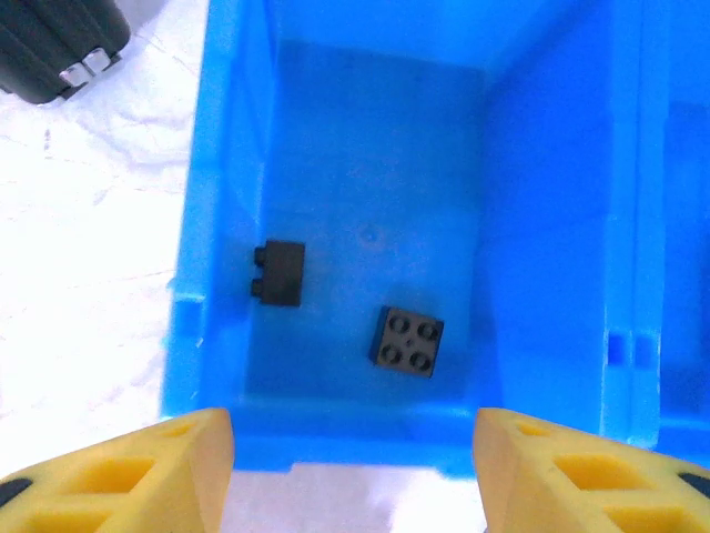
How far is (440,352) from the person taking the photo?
25.0 centimetres

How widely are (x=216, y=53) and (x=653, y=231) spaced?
0.530 feet

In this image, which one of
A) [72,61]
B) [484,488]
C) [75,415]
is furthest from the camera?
[75,415]

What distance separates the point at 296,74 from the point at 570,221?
0.171 m

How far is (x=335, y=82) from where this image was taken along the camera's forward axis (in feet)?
0.837

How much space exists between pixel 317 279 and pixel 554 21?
6.77 inches

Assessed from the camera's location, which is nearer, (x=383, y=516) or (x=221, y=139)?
(x=221, y=139)

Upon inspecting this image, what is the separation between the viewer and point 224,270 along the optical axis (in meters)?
0.153

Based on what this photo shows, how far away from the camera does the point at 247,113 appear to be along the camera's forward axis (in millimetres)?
175

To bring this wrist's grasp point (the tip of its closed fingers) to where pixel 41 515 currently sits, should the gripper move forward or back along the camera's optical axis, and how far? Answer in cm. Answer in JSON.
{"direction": "back", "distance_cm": 3.6}

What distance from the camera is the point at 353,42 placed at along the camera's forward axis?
25.4cm

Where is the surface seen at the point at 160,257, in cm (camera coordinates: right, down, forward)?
(-10.3, -0.6, 23.8)

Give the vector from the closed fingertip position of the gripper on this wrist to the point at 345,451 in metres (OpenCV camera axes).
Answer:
(-0.002, 0.045, 0.097)

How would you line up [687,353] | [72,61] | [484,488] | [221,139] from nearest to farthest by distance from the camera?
[484,488] → [221,139] → [72,61] → [687,353]

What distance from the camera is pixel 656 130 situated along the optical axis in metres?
0.155

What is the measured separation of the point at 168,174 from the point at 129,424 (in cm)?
13.7

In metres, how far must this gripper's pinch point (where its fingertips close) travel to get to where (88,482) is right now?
0.049

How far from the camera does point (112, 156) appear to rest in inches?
9.40

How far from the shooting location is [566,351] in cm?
17.0

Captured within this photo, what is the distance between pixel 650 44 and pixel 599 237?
74 mm

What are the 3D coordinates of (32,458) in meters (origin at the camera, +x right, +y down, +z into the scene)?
(-0.166, 0.100, 0.227)

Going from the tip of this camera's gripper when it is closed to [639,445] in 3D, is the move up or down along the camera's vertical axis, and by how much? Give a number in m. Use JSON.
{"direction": "down", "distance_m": 0.025}

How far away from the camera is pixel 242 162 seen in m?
0.174

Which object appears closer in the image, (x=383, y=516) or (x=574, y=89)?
(x=574, y=89)

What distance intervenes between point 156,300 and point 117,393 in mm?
53

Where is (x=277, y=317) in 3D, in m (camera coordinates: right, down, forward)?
(-0.039, 0.027, 0.241)

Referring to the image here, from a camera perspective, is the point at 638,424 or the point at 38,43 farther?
the point at 38,43
